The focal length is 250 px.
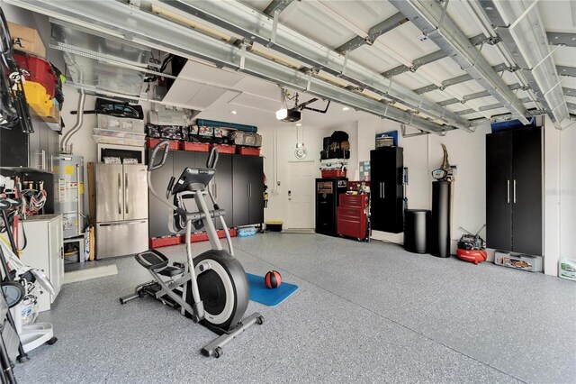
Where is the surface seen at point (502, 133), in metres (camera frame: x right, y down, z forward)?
(3.79, -1.02, 4.34)

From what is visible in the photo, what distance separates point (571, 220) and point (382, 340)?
403cm

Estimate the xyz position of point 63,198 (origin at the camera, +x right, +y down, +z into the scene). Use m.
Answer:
(-3.79, 0.11, 4.15)

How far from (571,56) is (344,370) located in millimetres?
3291

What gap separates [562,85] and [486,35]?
6.59 ft

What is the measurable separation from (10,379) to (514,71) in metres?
4.58

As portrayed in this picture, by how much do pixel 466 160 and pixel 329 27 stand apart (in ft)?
14.6

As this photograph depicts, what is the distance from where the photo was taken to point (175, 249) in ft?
17.4

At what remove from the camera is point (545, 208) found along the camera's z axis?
13.1 feet

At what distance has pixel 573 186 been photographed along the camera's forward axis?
3.81 m

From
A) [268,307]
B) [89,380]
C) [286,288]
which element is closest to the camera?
[89,380]

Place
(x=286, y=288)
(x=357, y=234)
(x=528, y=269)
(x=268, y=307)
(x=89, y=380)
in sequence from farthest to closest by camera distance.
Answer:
(x=357, y=234), (x=528, y=269), (x=286, y=288), (x=268, y=307), (x=89, y=380)

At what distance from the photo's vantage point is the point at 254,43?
2.20 metres

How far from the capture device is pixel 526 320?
8.31 feet

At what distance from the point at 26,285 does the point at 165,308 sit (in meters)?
1.22

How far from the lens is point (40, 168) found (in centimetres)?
286

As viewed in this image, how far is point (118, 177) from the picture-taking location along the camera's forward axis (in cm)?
471

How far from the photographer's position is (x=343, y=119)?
6.33 meters

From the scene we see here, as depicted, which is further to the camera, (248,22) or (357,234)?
(357,234)

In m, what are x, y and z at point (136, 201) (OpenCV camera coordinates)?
(-3.03, 0.19, 4.92)

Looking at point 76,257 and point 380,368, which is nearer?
point 380,368

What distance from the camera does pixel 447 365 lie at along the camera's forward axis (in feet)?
6.16
